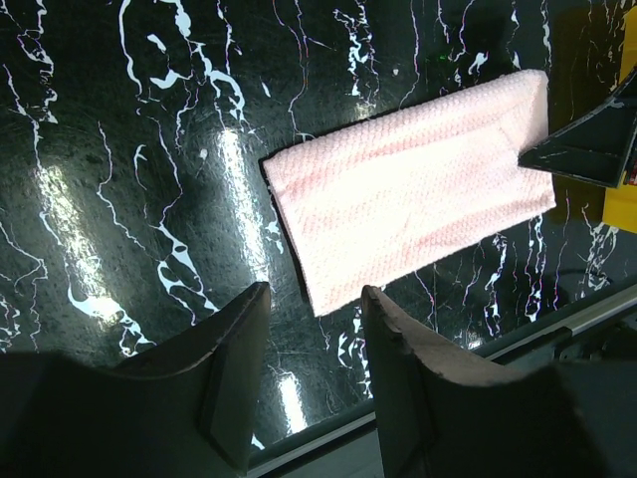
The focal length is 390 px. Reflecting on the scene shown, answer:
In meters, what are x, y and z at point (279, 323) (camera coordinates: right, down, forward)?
(-0.033, 0.064, 0.311)

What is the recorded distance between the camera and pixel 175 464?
0.067 m

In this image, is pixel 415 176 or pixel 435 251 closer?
pixel 415 176

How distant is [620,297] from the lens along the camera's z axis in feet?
1.680

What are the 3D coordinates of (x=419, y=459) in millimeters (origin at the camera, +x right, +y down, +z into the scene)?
(19, 41, 72)

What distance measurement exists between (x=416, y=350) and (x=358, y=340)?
0.275 m

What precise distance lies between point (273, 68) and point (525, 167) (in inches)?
9.53

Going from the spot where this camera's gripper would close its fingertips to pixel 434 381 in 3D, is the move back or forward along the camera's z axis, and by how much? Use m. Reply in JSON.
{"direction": "back", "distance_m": 0.088}

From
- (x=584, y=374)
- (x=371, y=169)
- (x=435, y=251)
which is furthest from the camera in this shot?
(x=435, y=251)

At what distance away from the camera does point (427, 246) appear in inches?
13.36

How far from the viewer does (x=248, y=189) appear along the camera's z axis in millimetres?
271

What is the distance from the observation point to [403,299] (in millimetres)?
358

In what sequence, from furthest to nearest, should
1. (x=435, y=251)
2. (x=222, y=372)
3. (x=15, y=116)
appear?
1. (x=435, y=251)
2. (x=15, y=116)
3. (x=222, y=372)

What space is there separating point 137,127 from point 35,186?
6.6cm

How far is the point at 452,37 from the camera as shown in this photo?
301mm

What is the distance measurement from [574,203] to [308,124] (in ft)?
1.057

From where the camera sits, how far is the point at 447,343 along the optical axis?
89 millimetres

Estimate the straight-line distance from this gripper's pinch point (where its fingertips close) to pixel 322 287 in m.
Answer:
0.162

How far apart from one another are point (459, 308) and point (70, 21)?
380 millimetres

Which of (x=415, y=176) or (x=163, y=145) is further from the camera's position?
(x=415, y=176)

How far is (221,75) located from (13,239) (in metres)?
0.157

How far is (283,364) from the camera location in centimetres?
32.5

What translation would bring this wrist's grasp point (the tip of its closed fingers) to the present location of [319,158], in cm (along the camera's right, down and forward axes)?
(0.2, -7.9, 12.7)

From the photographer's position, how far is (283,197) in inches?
10.80

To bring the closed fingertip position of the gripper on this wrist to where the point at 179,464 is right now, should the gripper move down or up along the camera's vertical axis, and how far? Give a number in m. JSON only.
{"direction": "down", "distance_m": 0.020}

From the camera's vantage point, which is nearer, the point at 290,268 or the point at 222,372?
the point at 222,372

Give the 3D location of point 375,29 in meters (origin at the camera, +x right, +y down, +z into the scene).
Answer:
(0.040, -0.152, 0.275)
